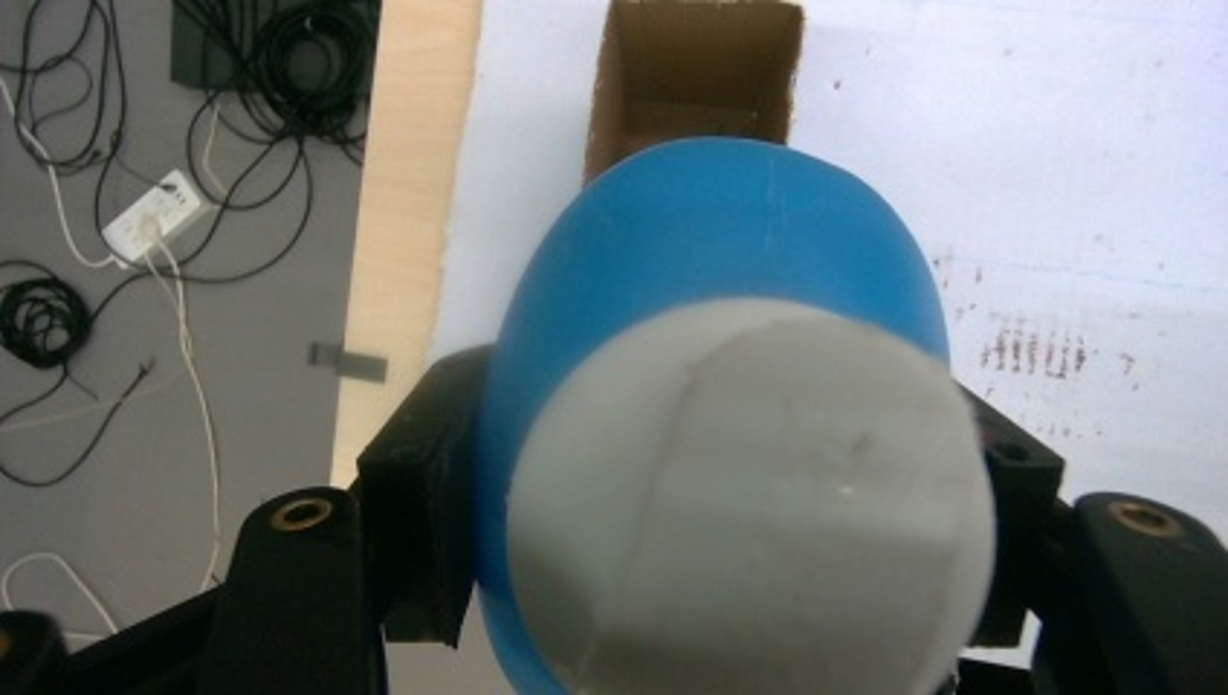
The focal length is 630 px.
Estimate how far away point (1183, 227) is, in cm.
44.5
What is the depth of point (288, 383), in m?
1.226
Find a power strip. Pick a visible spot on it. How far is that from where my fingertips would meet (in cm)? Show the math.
Where the fingertips would meet: at (668, 389), depth: about 11.4 cm
Power strip: at (157, 218), depth: about 122.0 cm
Ahead = object depth - fingertip depth = 122.0 - 11.4 = 110.6 cm
Right of the fingertips: about -90.4 cm
Down from the fingertips: about -26.2 cm
Total distance = sqrt(ahead^2 + right^2 + down^2) = sqrt(110.6^2 + (-90.4)^2 + (-26.2)^2) = 145.2 cm
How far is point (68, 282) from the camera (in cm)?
125.3
